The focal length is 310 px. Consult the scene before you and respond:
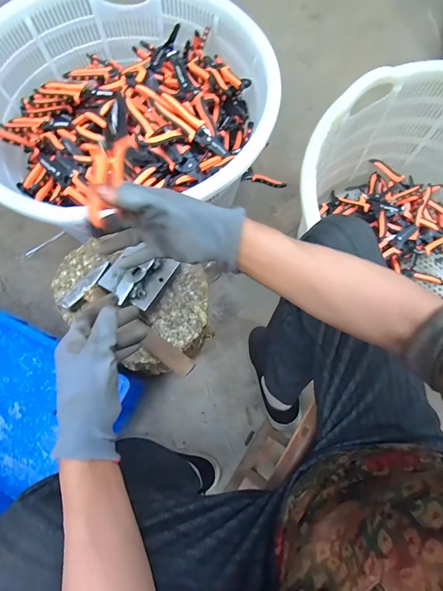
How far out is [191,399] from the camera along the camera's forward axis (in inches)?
29.40

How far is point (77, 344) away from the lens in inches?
11.66

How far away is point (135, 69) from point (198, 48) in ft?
0.525

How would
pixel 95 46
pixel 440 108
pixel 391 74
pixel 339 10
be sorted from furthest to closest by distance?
pixel 339 10 > pixel 95 46 > pixel 440 108 > pixel 391 74

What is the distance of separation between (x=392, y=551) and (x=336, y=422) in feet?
0.741

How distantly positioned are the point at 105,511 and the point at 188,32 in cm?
95.3

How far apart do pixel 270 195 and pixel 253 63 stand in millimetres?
333

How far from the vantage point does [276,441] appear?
2.303 ft

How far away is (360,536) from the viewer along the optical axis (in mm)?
230

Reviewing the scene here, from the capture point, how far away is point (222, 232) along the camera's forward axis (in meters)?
0.273

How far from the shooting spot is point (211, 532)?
35.4 cm

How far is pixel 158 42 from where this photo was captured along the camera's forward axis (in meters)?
0.797

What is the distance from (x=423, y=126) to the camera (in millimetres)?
752

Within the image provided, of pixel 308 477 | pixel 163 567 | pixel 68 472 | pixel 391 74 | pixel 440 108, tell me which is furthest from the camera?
pixel 440 108

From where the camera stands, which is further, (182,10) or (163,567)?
(182,10)

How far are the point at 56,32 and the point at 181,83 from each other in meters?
0.410

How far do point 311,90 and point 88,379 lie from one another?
46.59 inches

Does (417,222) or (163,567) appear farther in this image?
(417,222)

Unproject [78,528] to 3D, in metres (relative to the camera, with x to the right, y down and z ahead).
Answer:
(-0.118, 0.192, 0.253)

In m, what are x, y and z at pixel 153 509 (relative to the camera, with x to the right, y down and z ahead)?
(-0.076, 0.240, 0.344)

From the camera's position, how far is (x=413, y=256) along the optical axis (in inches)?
31.42

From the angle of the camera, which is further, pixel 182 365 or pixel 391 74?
pixel 391 74

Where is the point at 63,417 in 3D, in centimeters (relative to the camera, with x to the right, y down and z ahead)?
(-13.6, 10.5, 26.4)
